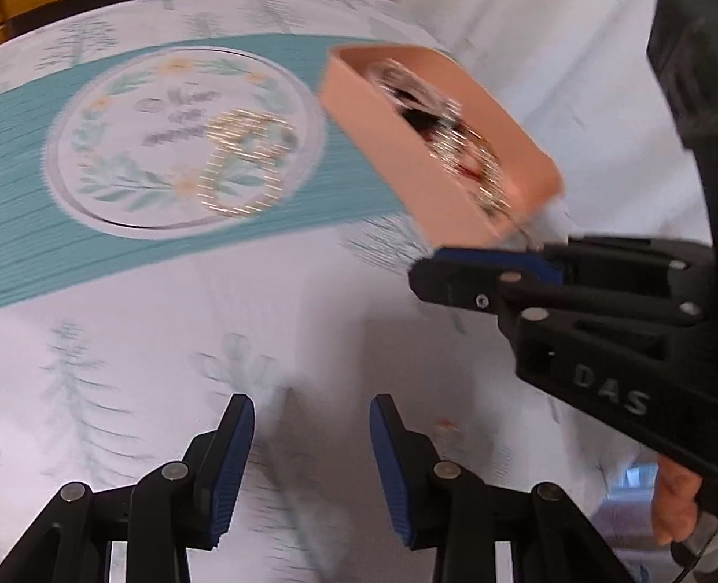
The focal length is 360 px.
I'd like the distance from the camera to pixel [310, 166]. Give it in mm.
220 mm.
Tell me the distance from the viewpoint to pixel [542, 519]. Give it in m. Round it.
0.06 m.
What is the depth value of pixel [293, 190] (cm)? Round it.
21 cm.
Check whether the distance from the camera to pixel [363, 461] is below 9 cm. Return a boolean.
False
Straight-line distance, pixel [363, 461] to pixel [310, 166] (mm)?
178 mm.
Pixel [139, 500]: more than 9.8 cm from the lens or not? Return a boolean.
False
